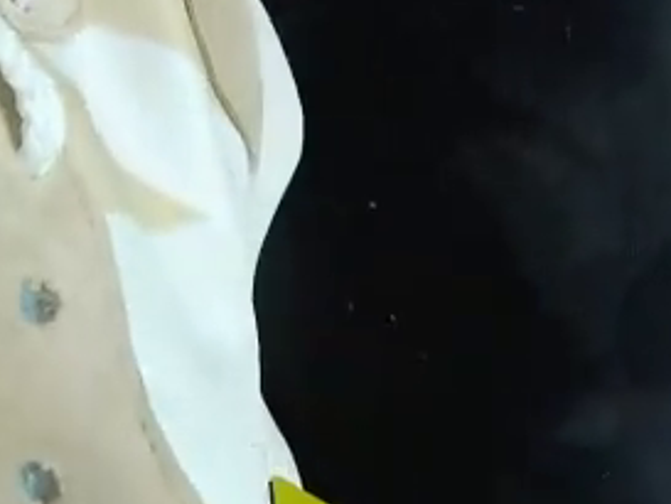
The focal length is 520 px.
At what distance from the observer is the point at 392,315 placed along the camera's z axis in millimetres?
141

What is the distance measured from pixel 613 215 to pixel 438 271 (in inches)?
2.40

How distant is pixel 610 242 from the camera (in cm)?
14.5

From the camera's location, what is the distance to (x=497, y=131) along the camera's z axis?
0.143 m

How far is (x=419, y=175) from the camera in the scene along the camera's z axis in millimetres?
141

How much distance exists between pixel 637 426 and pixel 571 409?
30 millimetres

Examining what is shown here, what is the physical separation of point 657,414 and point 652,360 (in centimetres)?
2.0

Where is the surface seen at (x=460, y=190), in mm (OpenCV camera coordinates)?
(35, -17, 142)

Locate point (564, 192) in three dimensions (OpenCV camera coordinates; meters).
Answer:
(0.069, -0.018, 0.144)

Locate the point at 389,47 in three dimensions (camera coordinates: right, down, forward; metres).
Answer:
(0.017, -0.058, 0.141)

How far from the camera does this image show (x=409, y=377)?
0.142m

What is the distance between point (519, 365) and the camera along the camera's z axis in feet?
0.472

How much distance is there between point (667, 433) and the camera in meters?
0.147

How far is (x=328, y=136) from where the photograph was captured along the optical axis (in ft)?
0.459

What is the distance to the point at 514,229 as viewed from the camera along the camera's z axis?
14.3 centimetres

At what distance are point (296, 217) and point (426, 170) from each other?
0.038 m

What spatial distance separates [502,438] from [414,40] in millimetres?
119

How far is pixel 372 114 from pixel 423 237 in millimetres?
37
